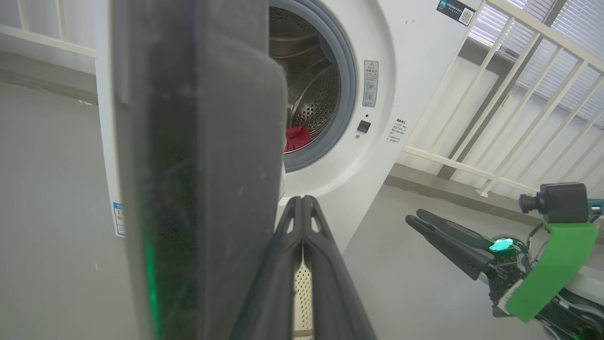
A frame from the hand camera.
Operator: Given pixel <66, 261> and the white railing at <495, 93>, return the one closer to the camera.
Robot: pixel <66, 261>
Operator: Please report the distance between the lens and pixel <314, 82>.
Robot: 683 millimeters
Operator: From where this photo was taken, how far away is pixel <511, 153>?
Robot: 1264 millimeters
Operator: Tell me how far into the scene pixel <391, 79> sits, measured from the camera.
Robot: 395 millimeters
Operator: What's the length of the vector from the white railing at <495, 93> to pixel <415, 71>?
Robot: 1162 millimeters
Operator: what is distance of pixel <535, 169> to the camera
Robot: 1307 millimeters
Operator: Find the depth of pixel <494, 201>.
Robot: 1350 millimeters
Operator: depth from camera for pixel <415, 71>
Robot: 382 millimeters
